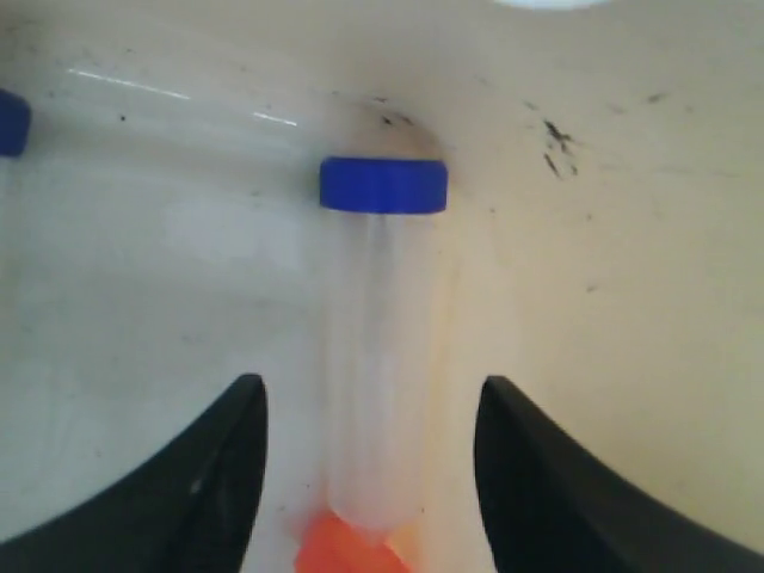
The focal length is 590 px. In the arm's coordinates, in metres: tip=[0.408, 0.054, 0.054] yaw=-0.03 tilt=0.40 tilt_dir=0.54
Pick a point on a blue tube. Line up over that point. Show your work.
Blue tube: pixel (382, 299)
Going straight down, the gripper lands at: (311, 345)
Offset right in the picture ≈ 0.022 m
Offset up in the picture ≈ 0.013 m
Picture right, in the arm's axes = (cos(yaw), sin(yaw)) = (cos(-0.03), sin(-0.03)) = (1.000, -0.030)
Picture up, in the arm's axes = (-sin(yaw), cos(yaw)) = (0.030, 1.000)
Move = offset right · picture right + offset up · picture up = 0.022 · (1.000, -0.030) + 0.013 · (0.030, 1.000) = (0.022, 0.012) m
Target = tip + move = (0.408, 0.054) + (0.022, 0.012) = (0.430, 0.066) m
Length of the move = √(0.022² + 0.012²) = 0.025 m
Already lined up (within 0.02 m)? 0.025 ≥ 0.02, so no
